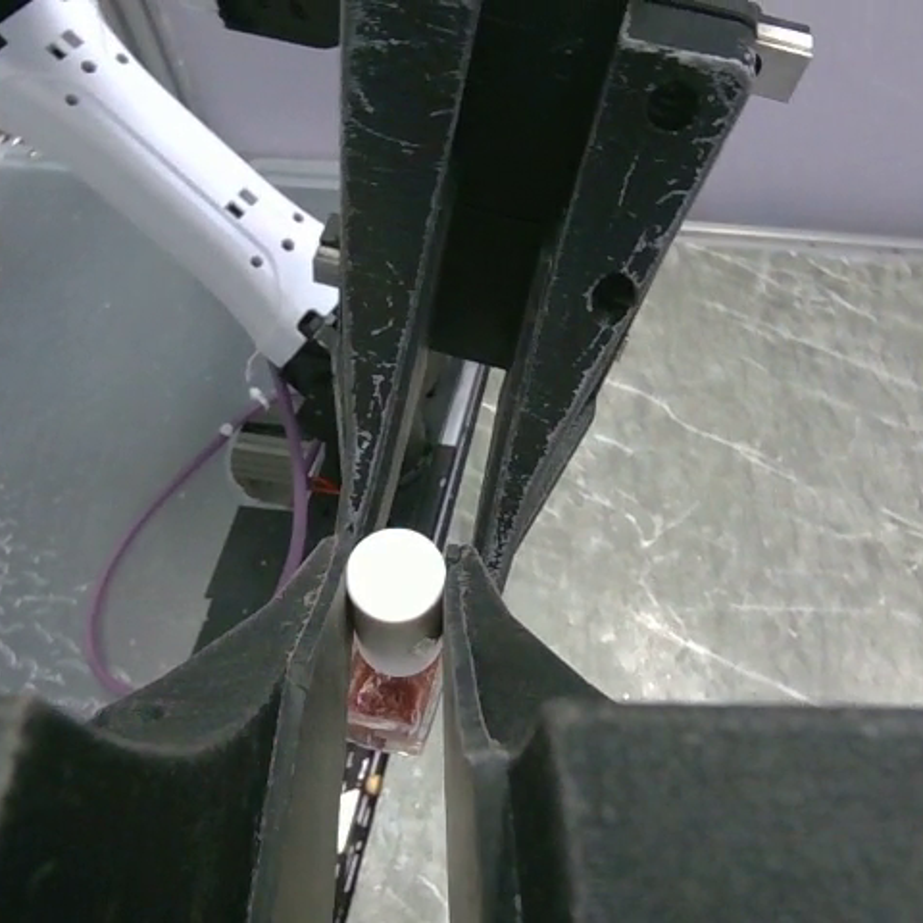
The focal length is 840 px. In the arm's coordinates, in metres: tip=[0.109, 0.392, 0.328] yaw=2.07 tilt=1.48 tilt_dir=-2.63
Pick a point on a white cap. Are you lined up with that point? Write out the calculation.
White cap: pixel (397, 562)
Spot straight below the gripper: (492, 864)
Offset right in the picture ≈ 0.003 m
Offset up in the picture ≈ -0.009 m, ignoring height (the point only appears above the landing spot because of the viewpoint)
Picture right, in the arm's axes = (cos(yaw), sin(yaw)) = (cos(2.07), sin(2.07)) = (-0.479, 0.878)
Picture up, in the arm's axes = (-sin(yaw), cos(yaw)) = (-0.878, -0.479)
Move = offset right × picture right + offset up × picture up = 0.003 × (-0.479, 0.878) + (-0.009) × (-0.878, -0.479) = (0.006, 0.007) m
Goal = tip + move = (0.109, 0.392) + (0.006, 0.007) = (0.115, 0.399) m
Distance to move = √(0.006² + 0.007²) = 0.009 m
Lined up (within 0.02 m)? 0.009 < 0.02, so yes
